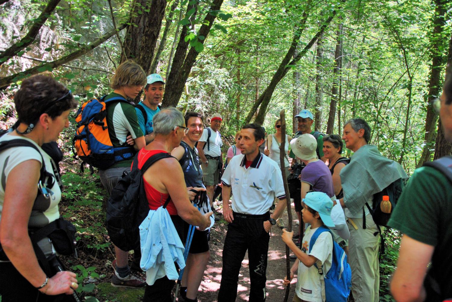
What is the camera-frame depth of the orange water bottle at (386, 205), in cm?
359.6
